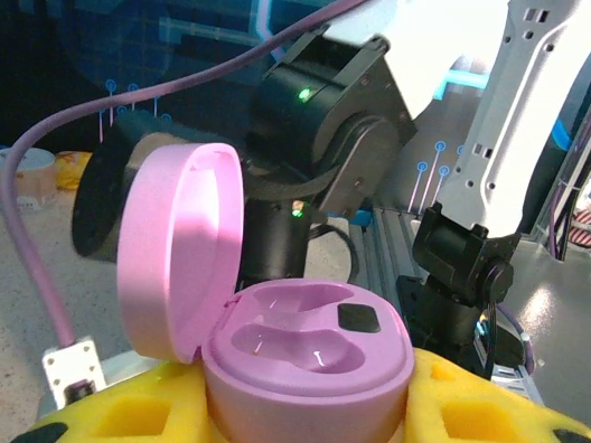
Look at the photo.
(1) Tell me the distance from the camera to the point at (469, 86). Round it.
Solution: Approximately 65 cm
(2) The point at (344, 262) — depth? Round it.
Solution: Approximately 58 cm
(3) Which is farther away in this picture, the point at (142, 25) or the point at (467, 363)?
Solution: The point at (142, 25)
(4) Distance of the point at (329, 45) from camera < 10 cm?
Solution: No
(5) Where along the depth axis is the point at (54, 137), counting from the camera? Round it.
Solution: Approximately 74 cm
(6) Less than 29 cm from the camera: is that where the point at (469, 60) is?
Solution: No
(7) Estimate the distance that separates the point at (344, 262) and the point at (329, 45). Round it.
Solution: Approximately 38 cm
